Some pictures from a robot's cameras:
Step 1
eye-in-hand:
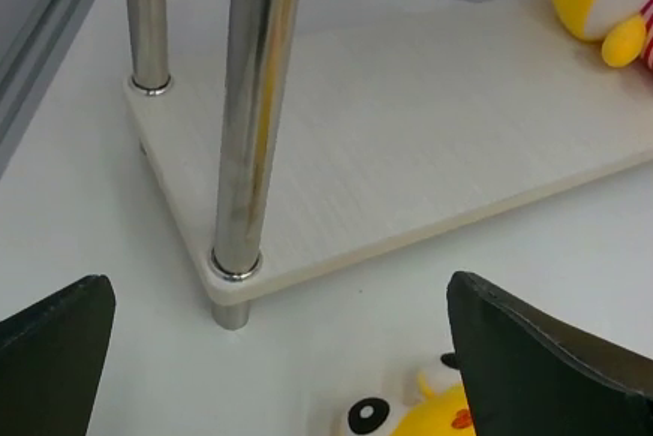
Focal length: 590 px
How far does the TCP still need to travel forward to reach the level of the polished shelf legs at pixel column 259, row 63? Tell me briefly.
Approximately 97 mm.
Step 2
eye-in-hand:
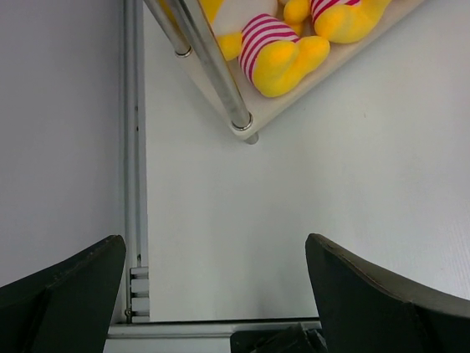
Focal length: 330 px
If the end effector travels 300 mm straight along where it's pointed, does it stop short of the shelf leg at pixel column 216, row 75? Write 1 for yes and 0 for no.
0
